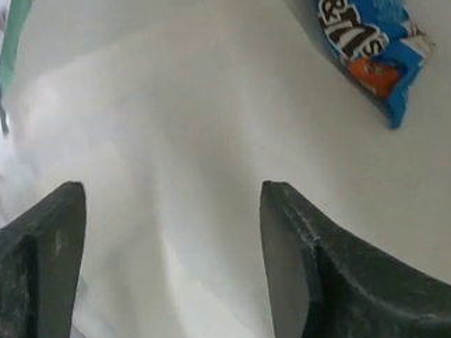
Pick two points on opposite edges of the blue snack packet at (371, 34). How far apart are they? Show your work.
Actual size ≈ 4.9 cm
Endpoints: (332, 51), (409, 18)
Apparent size = √((409 − 332)² + (51 − 18)²) = 84 px
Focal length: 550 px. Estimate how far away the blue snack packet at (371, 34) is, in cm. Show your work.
Depth = focal length × actual size ÷ apparent size = 550 × 4.9 ÷ 84 = 32.1 cm
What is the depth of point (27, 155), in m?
0.26
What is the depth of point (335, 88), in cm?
32.2
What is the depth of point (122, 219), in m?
0.25
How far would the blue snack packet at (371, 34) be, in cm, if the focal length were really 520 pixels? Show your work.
Depth = focal length × actual size ÷ apparent size = 520 × 4.9 ÷ 84 = 30.3 cm
